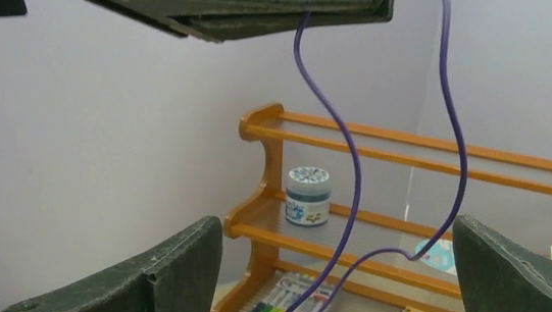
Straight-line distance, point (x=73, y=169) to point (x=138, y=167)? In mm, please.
It comes to 84 mm.
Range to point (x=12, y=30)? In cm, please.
Approximately 58.5 cm.
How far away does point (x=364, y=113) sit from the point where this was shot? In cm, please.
The camera is 80.8 cm from point (x=364, y=113).
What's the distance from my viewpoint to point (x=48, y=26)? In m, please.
Around 0.595 m.
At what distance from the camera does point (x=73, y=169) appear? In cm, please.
Close to 66.2 cm.
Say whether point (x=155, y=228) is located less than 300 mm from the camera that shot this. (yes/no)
no
